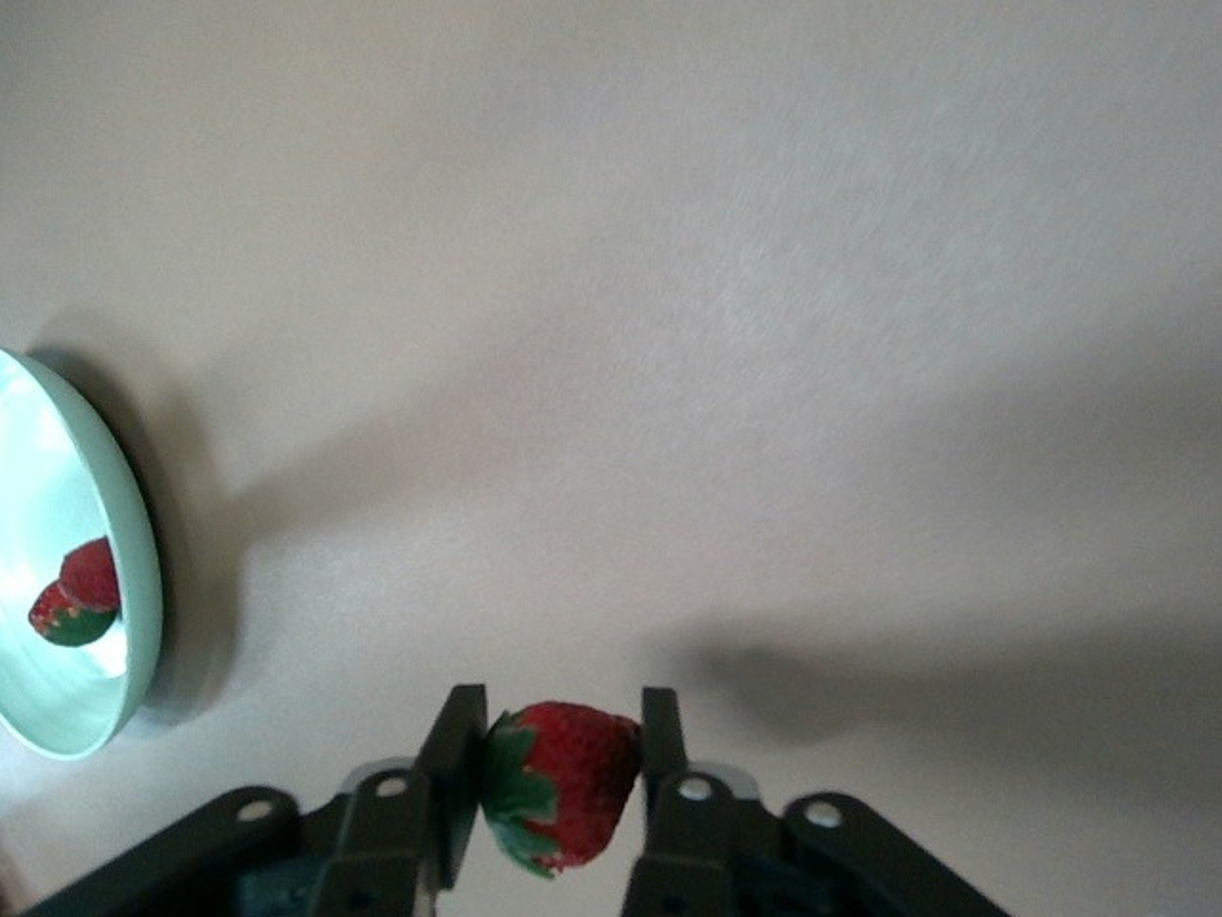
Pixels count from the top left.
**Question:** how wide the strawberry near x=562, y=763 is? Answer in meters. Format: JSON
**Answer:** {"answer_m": 0.028}

